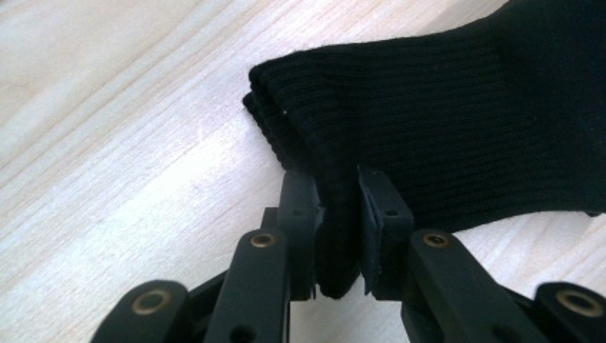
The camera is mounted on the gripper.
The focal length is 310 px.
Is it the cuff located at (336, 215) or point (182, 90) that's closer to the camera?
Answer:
the cuff located at (336, 215)
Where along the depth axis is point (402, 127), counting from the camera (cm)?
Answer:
9.8cm
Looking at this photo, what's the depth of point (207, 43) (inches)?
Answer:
4.5in
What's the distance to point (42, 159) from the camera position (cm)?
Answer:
10.4cm
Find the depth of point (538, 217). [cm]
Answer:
12.6cm
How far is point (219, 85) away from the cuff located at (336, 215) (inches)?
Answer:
2.6in
